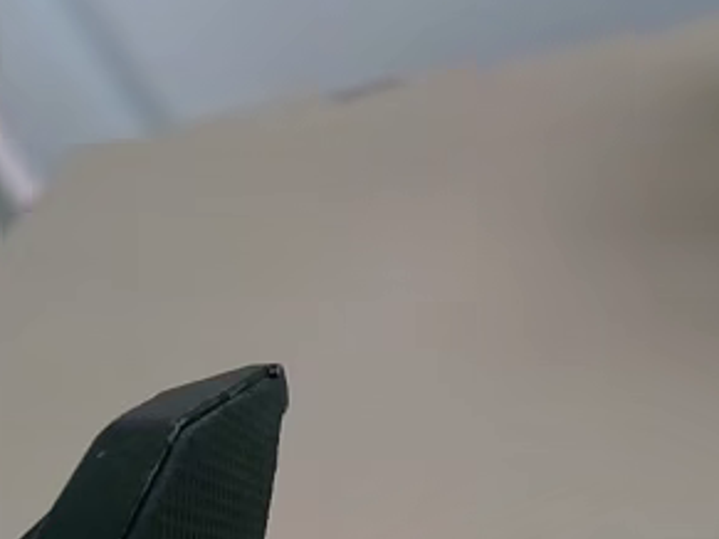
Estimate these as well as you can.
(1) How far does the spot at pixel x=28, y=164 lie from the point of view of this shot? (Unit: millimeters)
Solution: 1078 mm
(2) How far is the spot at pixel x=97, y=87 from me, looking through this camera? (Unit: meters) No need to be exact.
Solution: 1.01 m
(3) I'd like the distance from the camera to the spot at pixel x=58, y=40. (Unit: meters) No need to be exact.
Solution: 0.98 m
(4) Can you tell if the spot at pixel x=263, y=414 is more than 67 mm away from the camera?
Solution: yes
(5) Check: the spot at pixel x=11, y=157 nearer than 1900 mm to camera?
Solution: yes
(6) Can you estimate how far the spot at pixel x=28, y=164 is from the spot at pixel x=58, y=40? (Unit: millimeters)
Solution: 157 mm
